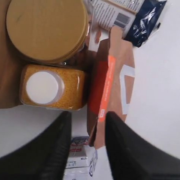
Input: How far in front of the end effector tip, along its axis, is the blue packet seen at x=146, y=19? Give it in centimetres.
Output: About 23.5cm along the axis.
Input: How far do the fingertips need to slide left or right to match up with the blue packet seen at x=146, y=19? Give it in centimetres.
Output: Approximately 10.4cm right.
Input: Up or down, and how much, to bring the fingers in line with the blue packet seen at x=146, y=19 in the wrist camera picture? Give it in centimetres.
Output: It's 6.3cm up.
